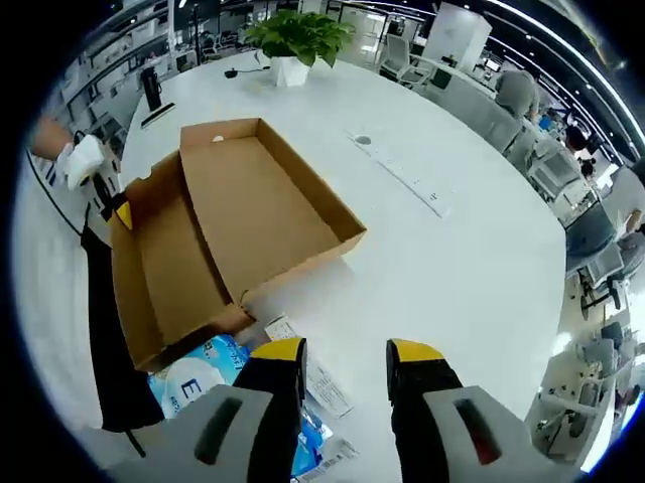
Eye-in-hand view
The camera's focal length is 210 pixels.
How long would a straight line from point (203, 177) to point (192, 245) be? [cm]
Around 10.7 cm, point to point.
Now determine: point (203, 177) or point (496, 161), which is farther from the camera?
Point (496, 161) lies farther out.
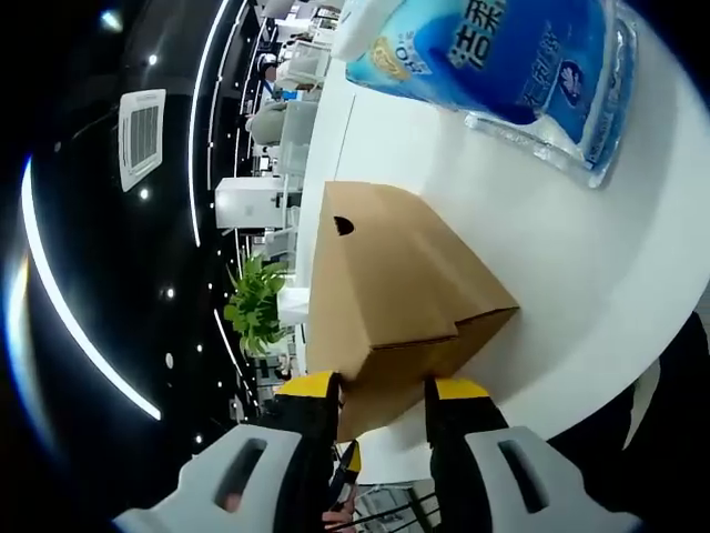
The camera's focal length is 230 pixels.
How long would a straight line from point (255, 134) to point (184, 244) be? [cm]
Around 272.3 cm, point to point.
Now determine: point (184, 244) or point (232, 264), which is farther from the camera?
Point (232, 264) lies farther out.
